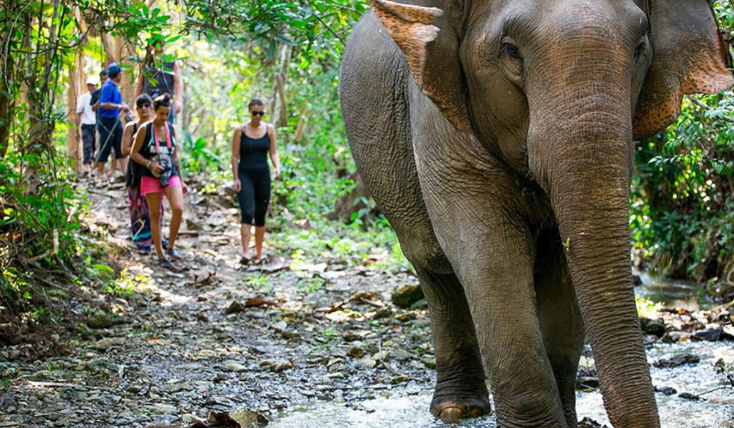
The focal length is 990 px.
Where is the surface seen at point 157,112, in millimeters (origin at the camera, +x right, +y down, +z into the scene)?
(-2414, -1170, 11406)

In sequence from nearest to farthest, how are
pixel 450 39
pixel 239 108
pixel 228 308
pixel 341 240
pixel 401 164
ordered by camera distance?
1. pixel 450 39
2. pixel 401 164
3. pixel 228 308
4. pixel 341 240
5. pixel 239 108

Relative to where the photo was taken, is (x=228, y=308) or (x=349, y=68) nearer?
(x=349, y=68)

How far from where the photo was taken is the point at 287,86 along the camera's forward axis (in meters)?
20.6

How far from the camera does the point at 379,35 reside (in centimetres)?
616

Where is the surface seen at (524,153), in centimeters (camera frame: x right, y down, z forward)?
(70, -27, 439)

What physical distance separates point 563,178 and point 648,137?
3.65 ft

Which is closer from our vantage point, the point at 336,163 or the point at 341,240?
the point at 341,240

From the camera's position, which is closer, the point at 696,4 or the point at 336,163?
the point at 696,4

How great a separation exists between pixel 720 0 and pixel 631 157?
114 inches

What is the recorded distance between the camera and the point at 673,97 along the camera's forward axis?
4551 millimetres

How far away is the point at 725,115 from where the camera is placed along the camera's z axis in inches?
228

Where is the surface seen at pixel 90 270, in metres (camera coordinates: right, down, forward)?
(-2.56, 0.52, 9.16)

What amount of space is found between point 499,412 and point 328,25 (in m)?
5.18

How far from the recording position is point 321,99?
61.3 ft

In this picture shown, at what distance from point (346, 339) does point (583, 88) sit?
4.66 meters

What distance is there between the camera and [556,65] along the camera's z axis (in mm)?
3961

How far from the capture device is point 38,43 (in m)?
6.72

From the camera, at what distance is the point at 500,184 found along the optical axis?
4656mm

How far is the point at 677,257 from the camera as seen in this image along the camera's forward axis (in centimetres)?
1271

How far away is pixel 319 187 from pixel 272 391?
11.9 m

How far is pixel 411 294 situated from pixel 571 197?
584 centimetres

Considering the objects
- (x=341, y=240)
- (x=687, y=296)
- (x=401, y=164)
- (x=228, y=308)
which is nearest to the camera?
(x=401, y=164)
